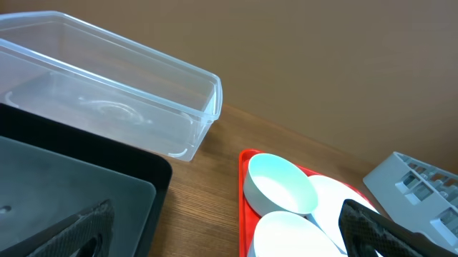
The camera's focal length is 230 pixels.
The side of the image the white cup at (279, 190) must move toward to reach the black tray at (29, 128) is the left.
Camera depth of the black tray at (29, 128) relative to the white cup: closer.
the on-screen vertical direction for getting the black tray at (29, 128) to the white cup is down
